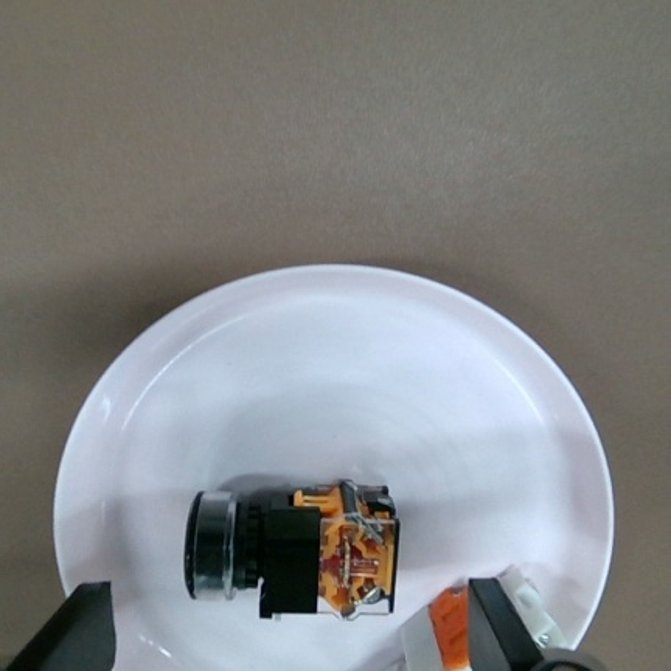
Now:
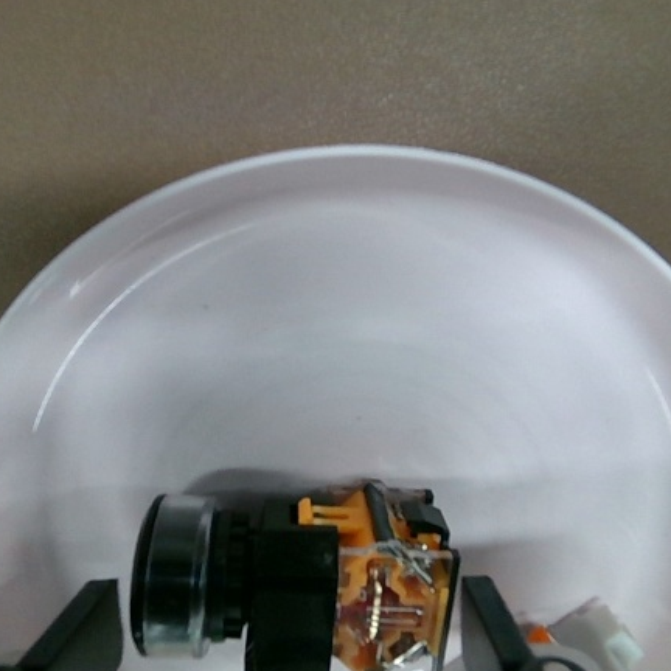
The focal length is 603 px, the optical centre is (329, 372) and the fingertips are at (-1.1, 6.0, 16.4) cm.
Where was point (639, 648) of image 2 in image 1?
[539, 595]
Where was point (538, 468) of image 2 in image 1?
[460, 467]
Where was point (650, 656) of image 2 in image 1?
[547, 601]
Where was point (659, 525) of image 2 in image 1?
[547, 507]
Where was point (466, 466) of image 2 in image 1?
[410, 467]
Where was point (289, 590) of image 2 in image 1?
[288, 549]
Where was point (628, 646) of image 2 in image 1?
[531, 595]
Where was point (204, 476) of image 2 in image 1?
[229, 479]
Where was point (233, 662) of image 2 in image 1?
[252, 602]
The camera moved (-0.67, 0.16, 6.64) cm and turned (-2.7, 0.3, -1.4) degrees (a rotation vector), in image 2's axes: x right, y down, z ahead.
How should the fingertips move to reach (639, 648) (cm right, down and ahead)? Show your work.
Match in image 1: (539, 595)
Lens distortion: small
Corrected for the turn = (539, 595) rotated by (2.7, -0.3, 1.4) degrees = (527, 568)
Disparity in x = 527 - 639 = -112 px
Pixels from centre = 527 - 329 = 198 px
Depth = (focal length * move right - pixels from centre * move ahead) / disparity = (603 * (-0.67) - 198 * 6.64) / (-112) = (-404.01 - 1314.72) / (-112) = -1718.73 / (-112) = 15.3 cm
Right of the camera: about 8.0 cm
Down from the camera: about 7.1 cm
From the fingertips = (right, down, depth) - fingertips = (8.0, 7.1, 15.3) - (-1.1, 6.0, 16.4) = (9.1, 1.1, -1.1) cm
Would the fingertips close on that exact spot? no
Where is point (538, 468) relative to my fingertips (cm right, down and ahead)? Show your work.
Match in image 1: (460, 467)
Lens distortion: small
Corrected for the turn = (460, 467) rotated by (2.7, -0.3, 1.4) degrees = (454, 441)
Disparity in x = 454 - 538 = -84 px
Pixels from centre = 454 - 329 = 125 px
Depth = (focal length * move right - pixels from centre * move ahead) / disparity = (603 * (-0.67) - 125 * 6.64) / (-84) = (-404.01 - 830) / (-84) = -1234.01 / (-84) = 14.7 cm
Right of the camera = (x - centre x) * depth / focal length = (538 - 329) * 14.7 / 603 = 5.1 cm
Down from the camera = (y - centre y) * depth / focal length = (468 - 372) * 14.7 / 603 = 2.3 cm
From the fingertips = (right, down, depth) - fingertips = (5.1, 2.3, 14.7) - (-1.1, 6.0, 16.4) = (6.2, -3.7, -1.7) cm
Would the fingertips close on that exact spot? no
